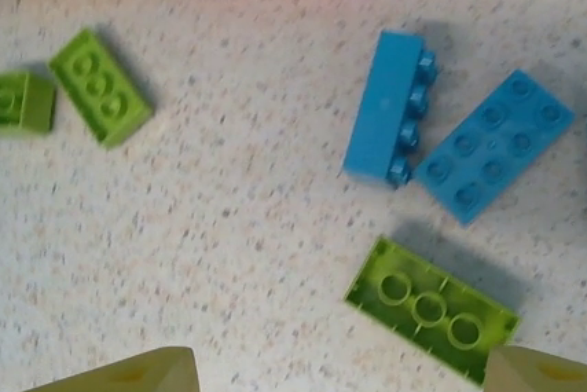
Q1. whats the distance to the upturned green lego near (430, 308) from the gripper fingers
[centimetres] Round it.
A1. 13 centimetres.

